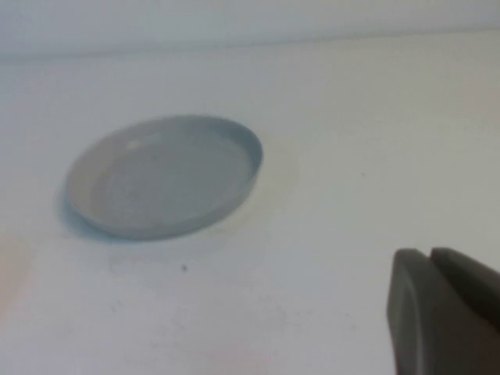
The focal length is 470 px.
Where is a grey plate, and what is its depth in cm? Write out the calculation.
Position in the image: (164, 177)
Edges: (67, 193), (261, 161)
Size in the image = √((261 − 67)² + (193 − 161)²) = 197 px
Real size ≈ 16.0 cm
Depth = focal length × real size / size in the image = 470 × 16.0 / 197 = 38.2 cm
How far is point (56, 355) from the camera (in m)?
0.279
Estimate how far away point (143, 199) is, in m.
0.384
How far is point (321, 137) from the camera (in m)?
0.437
